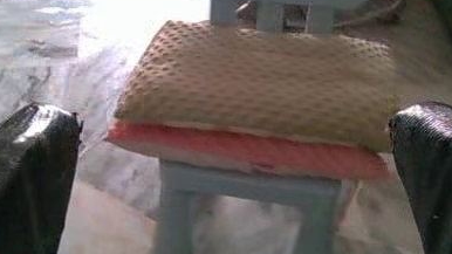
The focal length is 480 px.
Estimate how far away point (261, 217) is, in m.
1.06
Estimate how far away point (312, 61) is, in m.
0.81
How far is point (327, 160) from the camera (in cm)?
70.7
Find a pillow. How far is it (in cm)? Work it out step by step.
Location: (259, 81)
Opposite edges: (134, 67), (403, 98)
Apparent size = √((403 − 134)² + (98 − 67)²) = 271 px
True size ≈ 43.1 cm
Depth = focal length × true size ÷ apparent size = 480 × 43.1 ÷ 271 = 76.3 cm
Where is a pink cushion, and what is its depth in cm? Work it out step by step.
Location: (252, 150)
Opposite edges: (107, 135), (385, 168)
Apparent size = √((385 − 107)² + (168 − 135)²) = 280 px
True size ≈ 42.7 cm
Depth = focal length × true size ÷ apparent size = 480 × 42.7 ÷ 280 = 73.2 cm
